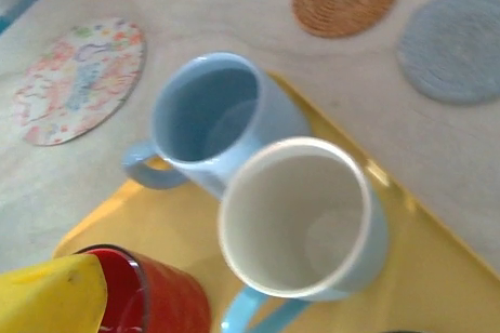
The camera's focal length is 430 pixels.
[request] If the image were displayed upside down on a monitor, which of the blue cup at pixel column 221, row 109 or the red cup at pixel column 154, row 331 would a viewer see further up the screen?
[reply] the red cup
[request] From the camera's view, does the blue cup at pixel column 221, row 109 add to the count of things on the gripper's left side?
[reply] yes
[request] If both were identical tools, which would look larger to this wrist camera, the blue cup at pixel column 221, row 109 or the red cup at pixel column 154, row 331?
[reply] the red cup
